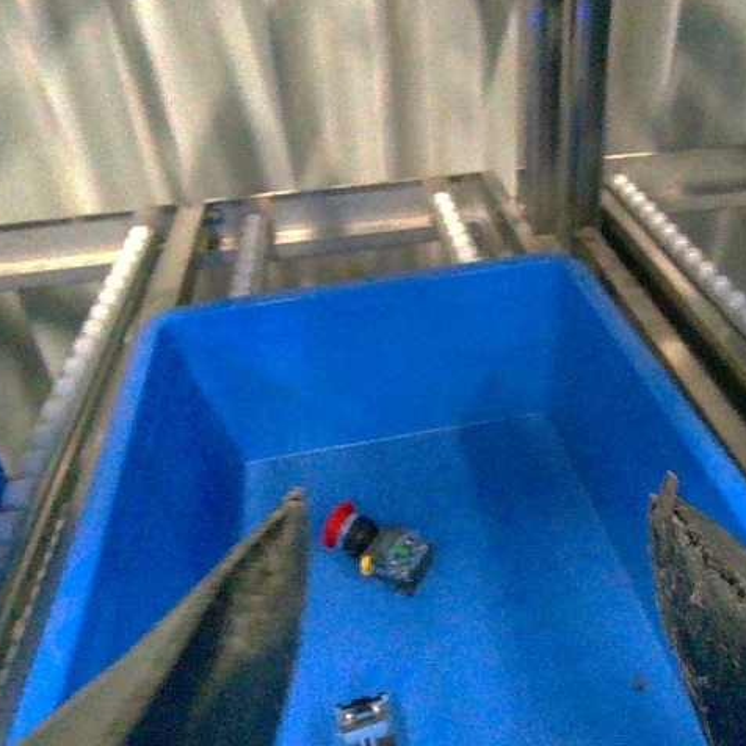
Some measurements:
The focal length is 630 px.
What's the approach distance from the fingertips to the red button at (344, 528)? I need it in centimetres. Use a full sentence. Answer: The along-axis distance from the fingertips to the red button at (344, 528) works out to 27.5 cm.
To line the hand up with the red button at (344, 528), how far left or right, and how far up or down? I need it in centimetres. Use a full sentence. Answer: The alignment correction needed for the red button at (344, 528) in the tool frame is 7.1 cm left and 26.5 cm down.
